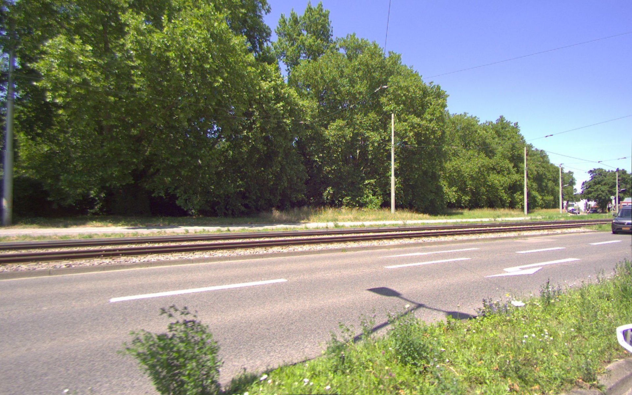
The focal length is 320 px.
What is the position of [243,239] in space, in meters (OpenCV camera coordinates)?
(-3.13, 1.59, 13.48)

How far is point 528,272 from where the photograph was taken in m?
7.36

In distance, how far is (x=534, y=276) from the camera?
22.8ft

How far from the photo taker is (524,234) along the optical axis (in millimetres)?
18056

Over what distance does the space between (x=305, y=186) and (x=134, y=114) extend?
24866mm

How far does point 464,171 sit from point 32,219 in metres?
66.0

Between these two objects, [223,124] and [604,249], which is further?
[223,124]

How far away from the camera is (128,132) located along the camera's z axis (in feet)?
68.1

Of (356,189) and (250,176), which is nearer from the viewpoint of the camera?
(250,176)

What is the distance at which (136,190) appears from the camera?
24609mm

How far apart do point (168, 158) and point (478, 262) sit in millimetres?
19512

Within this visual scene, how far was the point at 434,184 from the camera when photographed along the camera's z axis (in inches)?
1902

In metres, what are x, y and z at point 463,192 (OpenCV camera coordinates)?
(29.02, -1.45, 64.57)

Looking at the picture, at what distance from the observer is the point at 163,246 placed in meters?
11.0

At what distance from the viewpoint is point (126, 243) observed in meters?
11.8

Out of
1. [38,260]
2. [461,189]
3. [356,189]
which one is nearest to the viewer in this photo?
[38,260]

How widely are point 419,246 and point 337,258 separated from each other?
4557 mm

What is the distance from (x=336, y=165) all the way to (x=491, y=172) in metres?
43.9

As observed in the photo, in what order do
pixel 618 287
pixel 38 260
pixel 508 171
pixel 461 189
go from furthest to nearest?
pixel 461 189 > pixel 508 171 > pixel 38 260 > pixel 618 287

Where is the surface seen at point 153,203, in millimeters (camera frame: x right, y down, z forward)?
(-16969, 370, 33324)

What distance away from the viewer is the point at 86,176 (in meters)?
19.5

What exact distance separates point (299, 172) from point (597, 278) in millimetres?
29157
